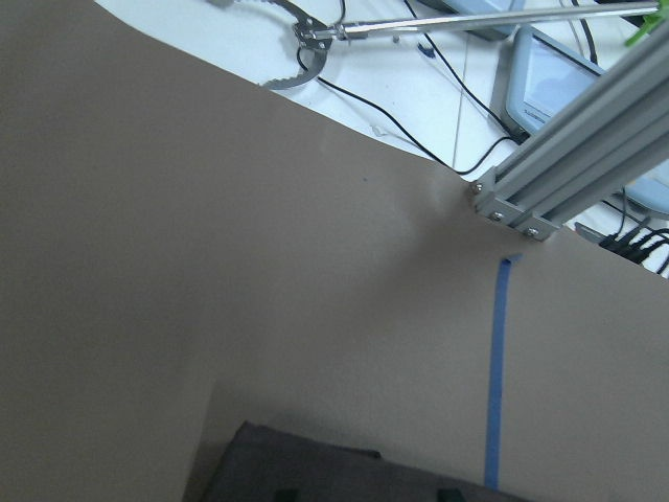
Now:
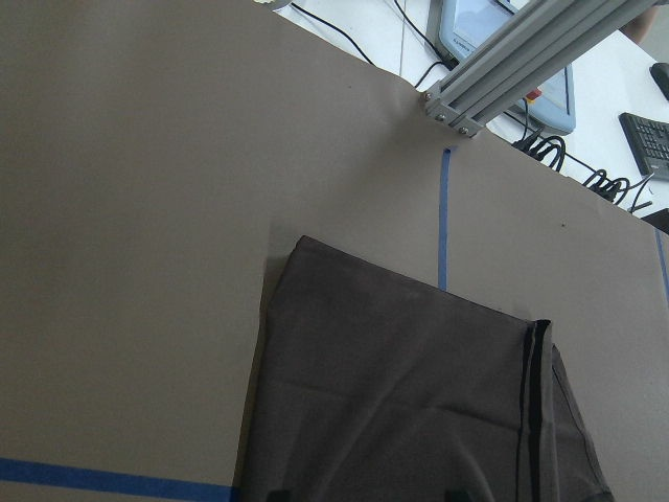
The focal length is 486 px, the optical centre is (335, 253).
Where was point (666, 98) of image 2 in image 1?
out of view
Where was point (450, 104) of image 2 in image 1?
[508, 198]
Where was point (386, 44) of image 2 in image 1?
[437, 119]
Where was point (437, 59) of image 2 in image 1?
[504, 133]
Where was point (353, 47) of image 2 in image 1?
[393, 125]
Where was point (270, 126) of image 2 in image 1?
[239, 239]
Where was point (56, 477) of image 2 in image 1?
out of view
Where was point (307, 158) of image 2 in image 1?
[290, 282]
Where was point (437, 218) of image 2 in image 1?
[487, 363]
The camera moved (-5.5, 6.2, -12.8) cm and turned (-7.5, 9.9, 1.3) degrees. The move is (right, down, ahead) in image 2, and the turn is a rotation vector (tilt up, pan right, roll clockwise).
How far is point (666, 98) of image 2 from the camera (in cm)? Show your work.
Match in image 1: out of view, so can't triangulate
Estimated depth ≈ 116.0 cm
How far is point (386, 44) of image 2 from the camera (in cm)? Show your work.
Match in image 1: (437, 119)
Lens distortion: small
Corrected for the turn = (437, 119) rotated by (7.5, -9.9, -1.3) degrees = (350, 50)
Shift in x = 350 - 386 = -36 px
Pixels from centre = 350 - 335 = 15 px
Depth = (focal length · move right - pixels from centre · move ahead) / shift = (486 · (-5.5) - 15 · (-12.8)) / (-36) = (-2673 - (-192)) / (-36) = -2481 / (-36) = 68.9 cm
